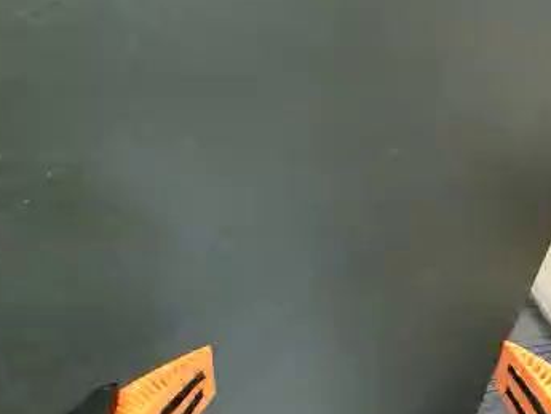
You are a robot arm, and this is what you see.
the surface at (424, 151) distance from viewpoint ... 31.5 cm.
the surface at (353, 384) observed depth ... 44.0 cm.
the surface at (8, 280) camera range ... 22.8 cm.
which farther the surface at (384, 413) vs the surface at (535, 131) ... The surface at (384, 413).
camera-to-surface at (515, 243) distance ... 46.6 cm.
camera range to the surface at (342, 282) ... 34.6 cm.
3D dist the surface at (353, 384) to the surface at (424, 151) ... 29.8 cm.
